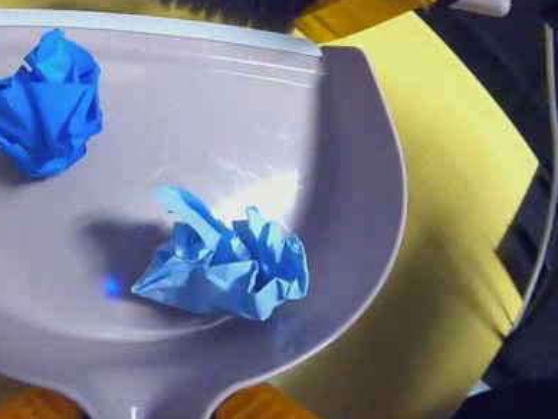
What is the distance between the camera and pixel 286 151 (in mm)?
188

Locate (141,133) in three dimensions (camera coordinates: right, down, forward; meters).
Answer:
(-0.050, -0.033, 0.164)

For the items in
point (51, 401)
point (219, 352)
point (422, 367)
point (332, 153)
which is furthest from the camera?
point (422, 367)

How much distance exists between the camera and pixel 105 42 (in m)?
0.16

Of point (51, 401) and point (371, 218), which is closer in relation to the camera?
point (51, 401)

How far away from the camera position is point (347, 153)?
189 mm

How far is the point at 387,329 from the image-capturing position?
259mm

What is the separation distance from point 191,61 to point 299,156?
6.2 centimetres

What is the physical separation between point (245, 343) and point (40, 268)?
7.5cm

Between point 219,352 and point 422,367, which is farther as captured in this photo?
point 422,367

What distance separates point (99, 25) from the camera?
0.511 ft

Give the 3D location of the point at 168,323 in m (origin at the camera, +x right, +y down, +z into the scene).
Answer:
(-0.037, 0.045, 0.152)

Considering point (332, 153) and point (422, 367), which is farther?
point (422, 367)

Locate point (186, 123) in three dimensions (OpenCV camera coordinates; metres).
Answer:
(-0.035, -0.038, 0.171)

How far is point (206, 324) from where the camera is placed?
15.6 cm

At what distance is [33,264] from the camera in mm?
138

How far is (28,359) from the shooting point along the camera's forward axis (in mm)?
113

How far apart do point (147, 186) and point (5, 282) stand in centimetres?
6.4

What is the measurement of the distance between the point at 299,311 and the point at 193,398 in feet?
0.17

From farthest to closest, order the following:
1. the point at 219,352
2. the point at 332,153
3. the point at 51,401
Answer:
the point at 332,153 > the point at 219,352 > the point at 51,401

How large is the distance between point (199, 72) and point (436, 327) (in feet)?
0.74

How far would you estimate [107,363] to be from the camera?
12.6 centimetres
